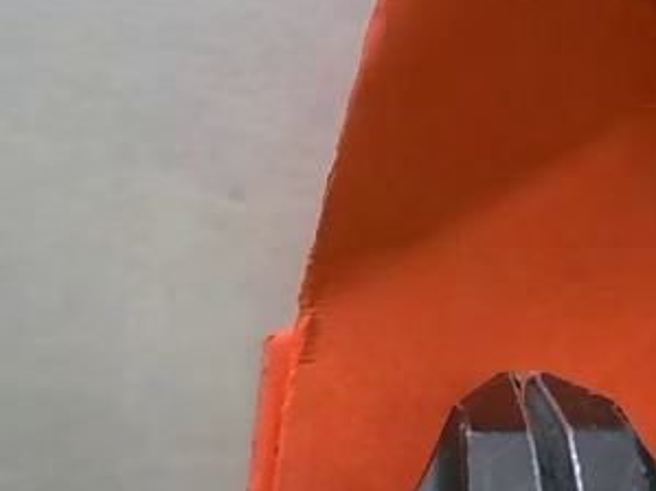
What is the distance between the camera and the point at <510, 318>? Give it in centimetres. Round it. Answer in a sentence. Along the camera's viewing axis, the point at <510, 318> is 11 cm out.
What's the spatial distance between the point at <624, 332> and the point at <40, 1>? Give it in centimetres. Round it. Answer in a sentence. The point at <40, 1> lies at a distance from the point at <624, 332> of about 9 cm.
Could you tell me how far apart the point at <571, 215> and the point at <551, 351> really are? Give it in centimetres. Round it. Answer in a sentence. The point at <551, 351> lies at a distance from the point at <571, 215> of about 2 cm.
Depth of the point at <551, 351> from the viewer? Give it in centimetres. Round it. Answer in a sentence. The point at <551, 351> lies at roughly 11 cm from the camera.
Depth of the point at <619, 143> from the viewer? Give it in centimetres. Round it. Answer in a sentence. From where the picture was taken, the point at <619, 143> is about 13 cm away.
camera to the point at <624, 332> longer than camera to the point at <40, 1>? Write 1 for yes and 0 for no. 0
